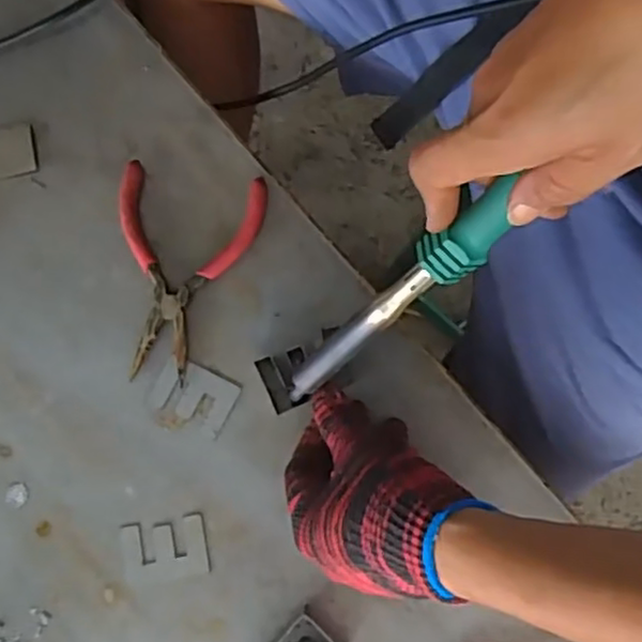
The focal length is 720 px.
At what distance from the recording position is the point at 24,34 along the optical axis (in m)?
0.513

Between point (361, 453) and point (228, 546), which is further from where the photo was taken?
point (228, 546)

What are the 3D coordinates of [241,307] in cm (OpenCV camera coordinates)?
(-5.4, -0.9, 48.4)

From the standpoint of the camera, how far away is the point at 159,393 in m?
0.474

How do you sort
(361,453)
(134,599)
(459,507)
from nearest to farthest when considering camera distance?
1. (459,507)
2. (361,453)
3. (134,599)

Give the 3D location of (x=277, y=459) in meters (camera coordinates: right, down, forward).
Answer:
(-0.028, 0.090, 0.466)

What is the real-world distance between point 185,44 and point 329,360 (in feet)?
1.077

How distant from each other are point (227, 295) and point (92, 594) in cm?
20.9

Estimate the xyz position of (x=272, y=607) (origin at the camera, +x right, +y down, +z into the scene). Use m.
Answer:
(-0.031, 0.180, 0.452)

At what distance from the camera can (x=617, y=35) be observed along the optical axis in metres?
0.236

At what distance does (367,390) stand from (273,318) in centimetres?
7.9

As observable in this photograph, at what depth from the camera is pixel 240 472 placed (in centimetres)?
46.7

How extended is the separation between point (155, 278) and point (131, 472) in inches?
5.05

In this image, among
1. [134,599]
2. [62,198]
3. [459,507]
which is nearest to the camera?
[459,507]

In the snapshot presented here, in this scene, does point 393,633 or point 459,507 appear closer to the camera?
point 459,507

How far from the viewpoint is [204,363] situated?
18.85 inches

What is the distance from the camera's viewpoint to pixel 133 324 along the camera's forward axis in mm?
480

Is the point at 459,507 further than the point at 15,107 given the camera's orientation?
No

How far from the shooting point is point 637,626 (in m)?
0.301

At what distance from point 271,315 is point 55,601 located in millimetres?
229

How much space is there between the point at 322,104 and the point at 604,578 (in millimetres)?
1143

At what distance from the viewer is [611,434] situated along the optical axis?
50.4 centimetres

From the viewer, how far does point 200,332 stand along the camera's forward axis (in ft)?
1.575
